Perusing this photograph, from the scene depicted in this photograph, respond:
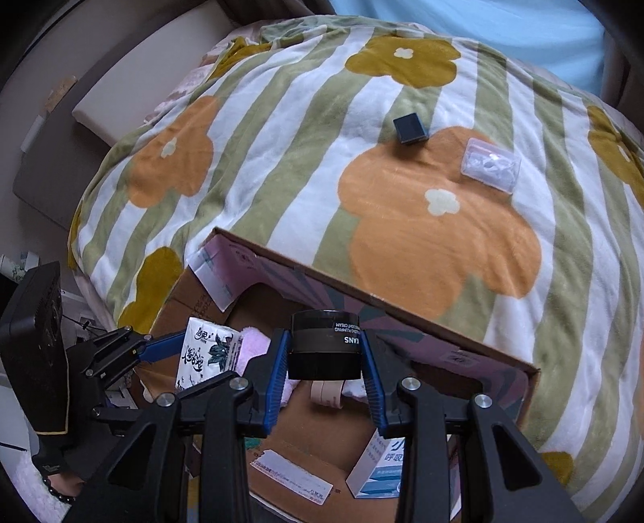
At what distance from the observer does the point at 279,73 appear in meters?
0.37

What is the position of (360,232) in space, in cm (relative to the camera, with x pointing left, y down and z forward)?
(-3.9, -3.9, 25.9)

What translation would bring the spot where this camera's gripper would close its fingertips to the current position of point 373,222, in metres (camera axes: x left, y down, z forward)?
(-0.053, -0.086, 0.128)

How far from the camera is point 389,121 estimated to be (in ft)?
1.01

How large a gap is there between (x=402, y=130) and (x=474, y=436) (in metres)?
0.34

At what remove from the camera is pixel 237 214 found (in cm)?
32.6

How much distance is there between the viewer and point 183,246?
32.8 cm

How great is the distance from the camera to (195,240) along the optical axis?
12.71 inches

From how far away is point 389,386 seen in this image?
74 millimetres

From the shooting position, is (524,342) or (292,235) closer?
(524,342)

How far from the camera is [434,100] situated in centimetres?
30.6

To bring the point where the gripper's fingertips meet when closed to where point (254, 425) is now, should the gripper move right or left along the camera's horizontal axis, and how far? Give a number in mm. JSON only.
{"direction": "left", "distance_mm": 21}

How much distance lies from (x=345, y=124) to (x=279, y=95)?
0.15m

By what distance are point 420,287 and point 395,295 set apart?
0.03 m

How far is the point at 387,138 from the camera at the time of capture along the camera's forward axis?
11.90 inches

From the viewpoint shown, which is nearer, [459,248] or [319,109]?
[459,248]

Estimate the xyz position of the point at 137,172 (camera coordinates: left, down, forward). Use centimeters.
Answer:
(36.9, -19.3, 36.4)

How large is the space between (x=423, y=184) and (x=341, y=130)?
0.15 meters

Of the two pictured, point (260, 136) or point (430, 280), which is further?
point (260, 136)

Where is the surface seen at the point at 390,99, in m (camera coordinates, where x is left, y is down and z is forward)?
(-0.109, -0.272, 0.321)

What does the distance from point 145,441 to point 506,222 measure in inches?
13.25

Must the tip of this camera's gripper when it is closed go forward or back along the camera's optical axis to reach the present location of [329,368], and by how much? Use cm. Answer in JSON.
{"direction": "back", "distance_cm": 2.6}

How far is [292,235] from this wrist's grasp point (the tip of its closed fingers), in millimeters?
176

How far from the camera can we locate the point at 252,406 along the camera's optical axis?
67 mm

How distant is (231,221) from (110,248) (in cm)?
26.2
